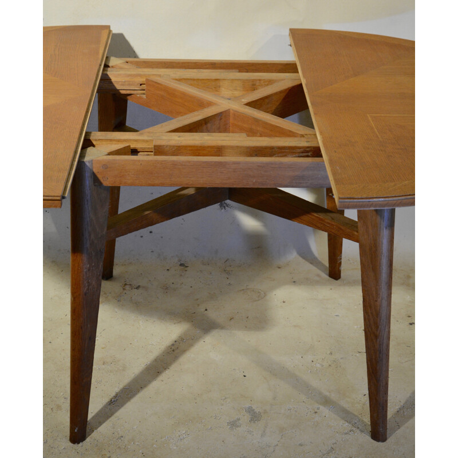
**Question:** how big is the wooden slat at 212,171 lengthwise
I need it in feet. Reply in plain English.
**Answer:** It measures roughly 1.9 ft.

**Question:** Does the wooden slat at 212,171 fit in 0.1 ft of space side to side? True or false?
**Answer:** False.

**Question:** Quick one: is the tapered wooden leg at 83,289 under 0.5 ft wide? True or false?
**Answer:** True.

**Question:** What's the depth to the wooden slat at 212,171 in feet? Reply in plain English.
**Answer:** It's roughly 6.7 ft from the lens.

**Question:** depth of the tapered wooden leg at 83,289
I need it in feet. Reply in plain English.
**Answer:** That's 7.2 ft.

**Question:** Distance of the tapered wooden leg at 83,289 relative to the wooden slat at 212,171 in feet? Reply in plain English.
**Answer:** It comes to 1.6 ft.

